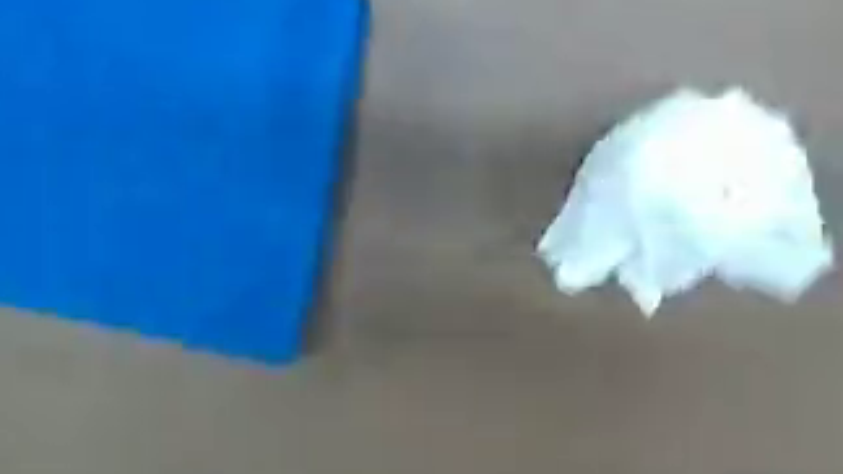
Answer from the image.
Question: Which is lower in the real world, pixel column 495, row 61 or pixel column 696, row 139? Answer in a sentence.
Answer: Of pixel column 495, row 61 and pixel column 696, row 139, pixel column 495, row 61 is lower.

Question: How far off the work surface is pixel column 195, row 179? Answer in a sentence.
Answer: Measured up from the work surface, pixel column 195, row 179 is at 30 mm.

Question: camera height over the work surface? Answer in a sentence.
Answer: The camera is 458 mm above the work surface.

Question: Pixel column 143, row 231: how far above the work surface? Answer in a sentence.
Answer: Pixel column 143, row 231 is 30 mm above the work surface.

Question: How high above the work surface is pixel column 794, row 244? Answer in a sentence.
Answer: Pixel column 794, row 244 is 39 mm above the work surface.

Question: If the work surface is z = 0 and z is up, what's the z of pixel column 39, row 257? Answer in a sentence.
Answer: Measured up from the work surface, pixel column 39, row 257 is at 32 mm.

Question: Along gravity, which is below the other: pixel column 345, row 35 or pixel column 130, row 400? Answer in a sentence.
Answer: Of pixel column 345, row 35 and pixel column 130, row 400, pixel column 130, row 400 is lower.

